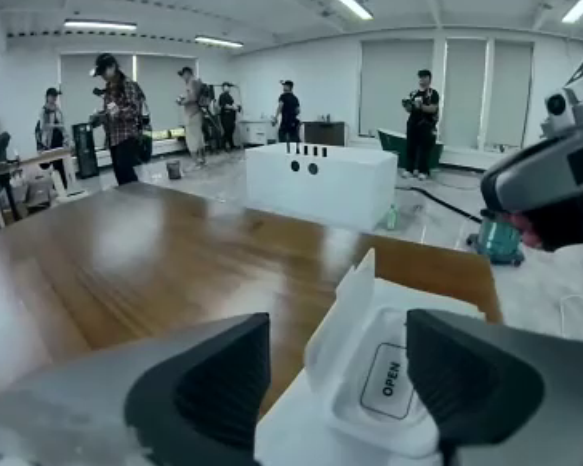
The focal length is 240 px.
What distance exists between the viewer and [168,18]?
302.0 cm

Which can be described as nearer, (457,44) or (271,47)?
(457,44)

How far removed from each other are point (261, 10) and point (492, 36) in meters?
4.08

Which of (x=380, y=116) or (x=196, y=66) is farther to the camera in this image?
(x=196, y=66)

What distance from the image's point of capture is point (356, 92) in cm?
423.3

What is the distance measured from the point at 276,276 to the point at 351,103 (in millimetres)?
5069

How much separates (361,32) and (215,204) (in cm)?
504.0

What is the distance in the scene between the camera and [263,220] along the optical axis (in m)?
0.46

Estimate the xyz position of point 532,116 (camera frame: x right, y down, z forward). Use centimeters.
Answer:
(400.9, -183.3, 253.8)

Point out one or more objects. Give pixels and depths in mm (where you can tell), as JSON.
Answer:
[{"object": "white counter", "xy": [321, 181], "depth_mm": 2159}, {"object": "pack", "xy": [362, 449]}]

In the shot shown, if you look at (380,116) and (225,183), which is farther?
(380,116)

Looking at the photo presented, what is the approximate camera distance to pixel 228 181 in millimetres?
3450

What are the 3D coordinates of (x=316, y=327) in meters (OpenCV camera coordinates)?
(0.023, 0.094, 0.238)

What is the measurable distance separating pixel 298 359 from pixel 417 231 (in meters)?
2.16

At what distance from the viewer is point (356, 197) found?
6.690 feet

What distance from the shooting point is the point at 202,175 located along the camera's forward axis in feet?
12.55

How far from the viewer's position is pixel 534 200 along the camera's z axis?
98 mm

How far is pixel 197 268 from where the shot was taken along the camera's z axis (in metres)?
0.33
